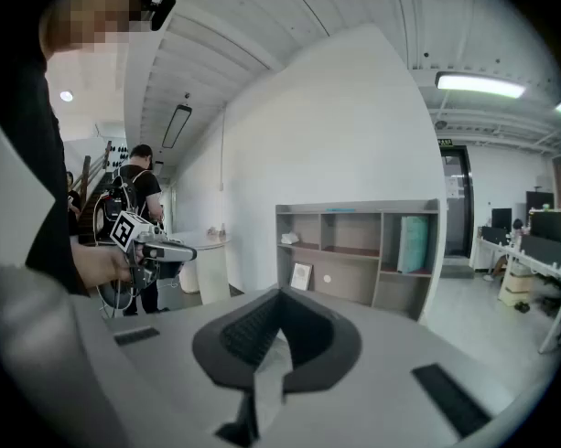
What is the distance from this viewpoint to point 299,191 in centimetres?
93.3

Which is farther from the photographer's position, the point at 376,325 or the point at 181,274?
the point at 181,274

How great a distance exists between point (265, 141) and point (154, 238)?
3.783ft

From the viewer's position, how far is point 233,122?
4.671ft

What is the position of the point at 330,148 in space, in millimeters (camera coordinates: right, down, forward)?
(311, -467, 763)

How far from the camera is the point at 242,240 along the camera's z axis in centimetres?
139.5

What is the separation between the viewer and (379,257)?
21.51 inches

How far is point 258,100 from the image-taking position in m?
1.131

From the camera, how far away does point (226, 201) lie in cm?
156.9

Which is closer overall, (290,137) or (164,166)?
(290,137)

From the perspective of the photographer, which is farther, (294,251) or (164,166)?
(164,166)

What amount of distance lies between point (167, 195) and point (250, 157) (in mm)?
5284

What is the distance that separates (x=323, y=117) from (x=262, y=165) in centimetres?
62.4

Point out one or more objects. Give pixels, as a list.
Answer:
- backpack (117, 203)

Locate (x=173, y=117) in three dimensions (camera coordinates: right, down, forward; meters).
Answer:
(-1.348, -1.331, 1.206)

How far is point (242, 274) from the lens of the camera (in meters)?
1.458

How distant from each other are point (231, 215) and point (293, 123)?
1114 millimetres

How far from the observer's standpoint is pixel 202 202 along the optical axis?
208.1 cm
